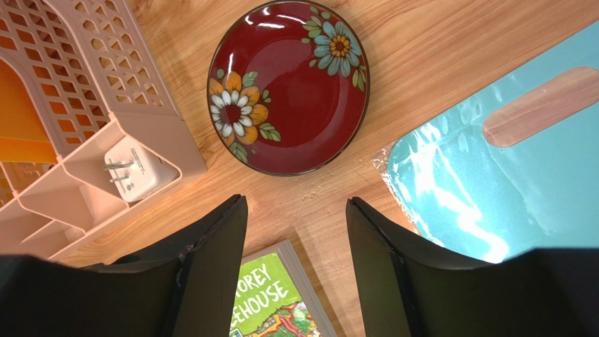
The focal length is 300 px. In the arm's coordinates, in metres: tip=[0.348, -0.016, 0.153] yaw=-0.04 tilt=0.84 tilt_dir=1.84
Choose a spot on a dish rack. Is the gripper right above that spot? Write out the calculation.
Dish rack: at (75, 198)
Spot straight below the gripper: (346, 172)
Error right in the image ≈ -0.315 m
Error up in the image ≈ -0.036 m
Image right, in the arm's axes = (cos(yaw), sin(yaw)) = (cos(-0.04), sin(-0.04)) = (0.999, -0.040)
Image up, in the arm's axes = (-sin(yaw), cos(yaw)) = (0.040, 0.999)
Move = error right * image right + error up * image up = -0.315 * (0.999, -0.040) + (-0.036) * (0.040, 0.999) = (-0.316, -0.023) m
Target = tip + move = (0.348, -0.016) + (-0.316, -0.023) = (0.032, -0.039) m
Length of the move = sqrt((-0.316)^2 + (-0.023)^2) = 0.317 m
Lined up (within 0.02 m)? 0.317 >= 0.02, so no
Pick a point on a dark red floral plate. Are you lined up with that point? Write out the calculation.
Dark red floral plate: at (290, 78)
Spot straight below the gripper: (346, 172)
Error right in the image ≈ -0.053 m
Error up in the image ≈ 0.088 m
Image right, in the arm's axes = (cos(yaw), sin(yaw)) = (cos(-0.04), sin(-0.04)) = (0.999, -0.040)
Image up, in the arm's axes = (-sin(yaw), cos(yaw)) = (0.040, 0.999)
Move = error right * image right + error up * image up = -0.053 * (0.999, -0.040) + 0.088 * (0.040, 0.999) = (-0.049, 0.090) m
Target = tip + move = (0.348, -0.016) + (-0.049, 0.090) = (0.299, 0.074) m
Length of the move = sqrt((-0.049)^2 + 0.090^2) = 0.102 m
Lined up (within 0.02 m)? 0.102 >= 0.02, so no
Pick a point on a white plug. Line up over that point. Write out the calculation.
White plug: at (140, 171)
Spot straight below the gripper: (346, 172)
Error right in the image ≈ -0.183 m
Error up in the image ≈ 0.003 m
Image right, in the arm's axes = (cos(yaw), sin(yaw)) = (cos(-0.04), sin(-0.04)) = (0.999, -0.040)
Image up, in the arm's axes = (-sin(yaw), cos(yaw)) = (0.040, 0.999)
Move = error right * image right + error up * image up = -0.183 * (0.999, -0.040) + 0.003 * (0.040, 0.999) = (-0.183, 0.010) m
Target = tip + move = (0.348, -0.016) + (-0.183, 0.010) = (0.165, -0.006) m
Length of the move = sqrt((-0.183)^2 + 0.010^2) = 0.183 m
Lined up to begin with (within 0.02 m)? 0.183 >= 0.02, so no
